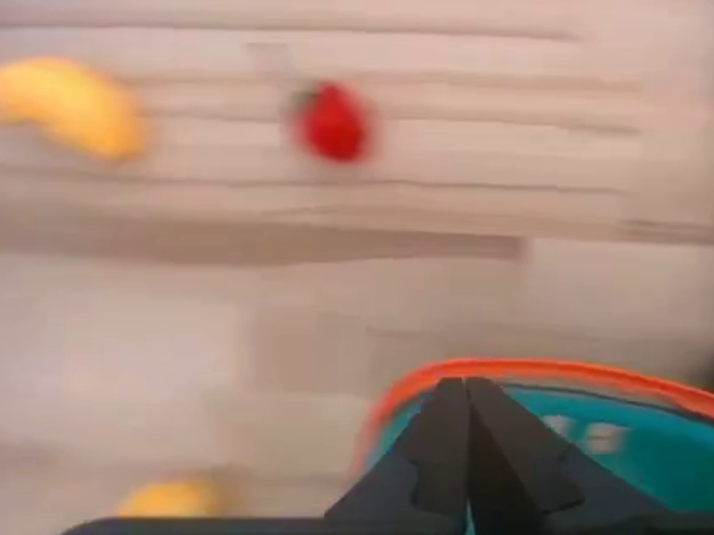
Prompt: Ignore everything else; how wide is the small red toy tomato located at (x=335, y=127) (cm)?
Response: 3.9 cm

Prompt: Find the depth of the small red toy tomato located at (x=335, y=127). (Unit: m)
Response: 0.290 m

